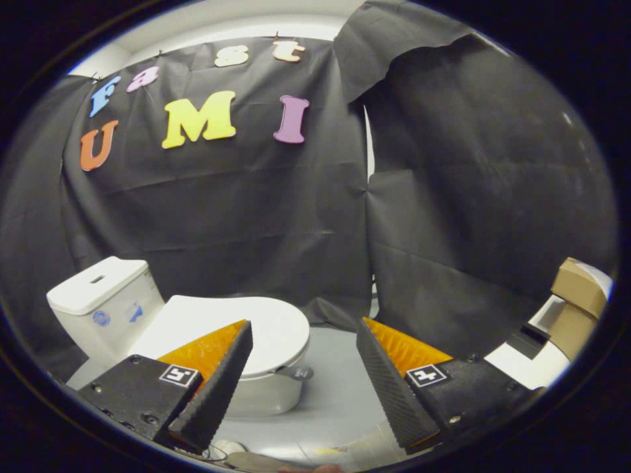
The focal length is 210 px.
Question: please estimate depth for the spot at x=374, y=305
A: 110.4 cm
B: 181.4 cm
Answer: A

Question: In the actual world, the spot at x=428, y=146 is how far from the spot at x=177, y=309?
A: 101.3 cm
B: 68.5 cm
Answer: A

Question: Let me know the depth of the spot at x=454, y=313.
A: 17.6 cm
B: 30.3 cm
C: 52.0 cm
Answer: C

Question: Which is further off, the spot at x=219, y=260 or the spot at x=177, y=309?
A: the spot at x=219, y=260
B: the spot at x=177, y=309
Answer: A

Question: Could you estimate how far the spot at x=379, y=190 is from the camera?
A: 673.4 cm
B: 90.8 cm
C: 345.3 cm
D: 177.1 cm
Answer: B

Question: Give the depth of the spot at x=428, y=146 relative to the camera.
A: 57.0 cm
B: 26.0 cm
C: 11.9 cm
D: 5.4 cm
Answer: A

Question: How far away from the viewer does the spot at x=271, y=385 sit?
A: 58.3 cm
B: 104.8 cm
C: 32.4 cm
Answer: C

